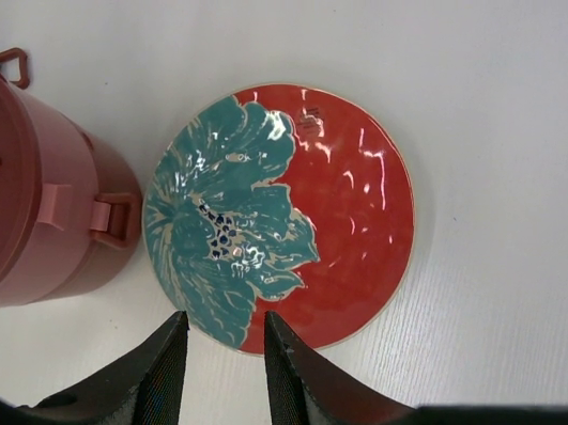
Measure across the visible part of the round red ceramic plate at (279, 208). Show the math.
True size ≈ 20.9 cm
Edge pixels: (145, 232), (412, 203)
Size in the image = √((412 − 145)² + (232 − 203)²) = 269 px
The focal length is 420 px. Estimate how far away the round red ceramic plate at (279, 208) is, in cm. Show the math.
Distance = focal length × true size ÷ size in the image = 420 × 20.9 ÷ 269 = 32.6 cm
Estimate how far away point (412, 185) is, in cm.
33.4
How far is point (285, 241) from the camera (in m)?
0.341
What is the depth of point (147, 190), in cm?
34.6
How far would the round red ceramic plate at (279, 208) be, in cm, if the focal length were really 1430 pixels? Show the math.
Distance = focal length × true size ÷ size in the image = 1430 × 20.9 ÷ 269 = 111.1 cm
